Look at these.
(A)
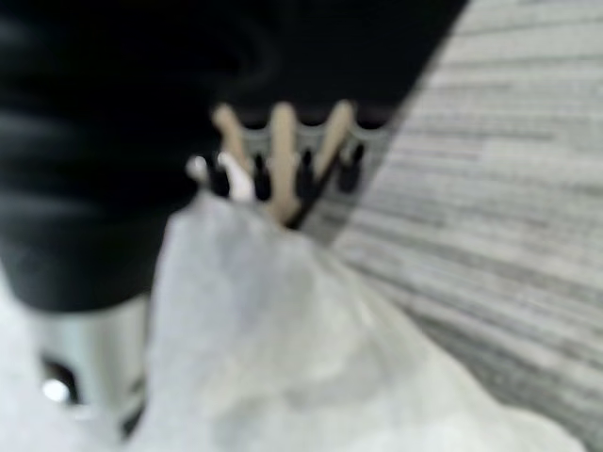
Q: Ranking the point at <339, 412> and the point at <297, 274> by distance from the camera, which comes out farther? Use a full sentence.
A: Measured from the camera, the farther of the point at <339, 412> and the point at <297, 274> is the point at <297, 274>.
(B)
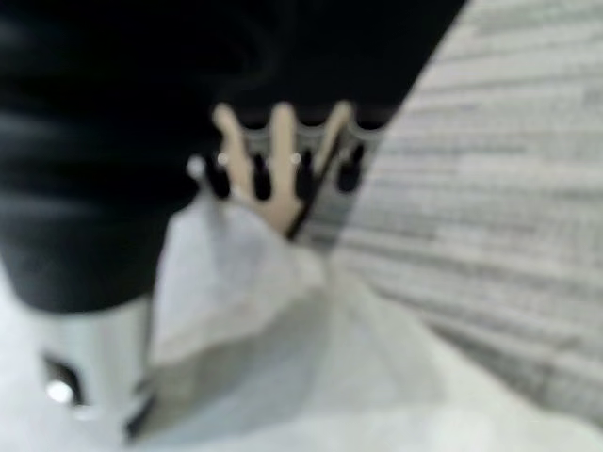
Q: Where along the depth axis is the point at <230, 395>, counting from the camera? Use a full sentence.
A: From the viewpoint of this photo, the point at <230, 395> is 0.102 m away.
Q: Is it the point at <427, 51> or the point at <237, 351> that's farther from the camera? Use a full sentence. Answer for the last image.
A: Depth comparison of the point at <427, 51> and the point at <237, 351>: the farther is the point at <237, 351>.
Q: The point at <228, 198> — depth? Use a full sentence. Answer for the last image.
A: In camera coordinates, the point at <228, 198> has a depth of 0.150 m.
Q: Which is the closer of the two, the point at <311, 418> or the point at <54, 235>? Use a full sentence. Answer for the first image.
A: For the point at <311, 418> versus the point at <54, 235>, closer to the camera is the point at <54, 235>.
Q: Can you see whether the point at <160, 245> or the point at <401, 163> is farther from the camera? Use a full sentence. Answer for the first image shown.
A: Checking the point at <160, 245> against the point at <401, 163>, the farther from the camera turns out to be the point at <401, 163>.
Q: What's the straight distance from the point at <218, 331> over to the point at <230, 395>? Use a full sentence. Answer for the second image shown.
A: Measured in 3D, the distance from the point at <218, 331> to the point at <230, 395> is 0.025 m.
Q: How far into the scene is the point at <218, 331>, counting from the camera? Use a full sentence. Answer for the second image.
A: Relative to the camera, the point at <218, 331> sits at a depth of 0.118 m.
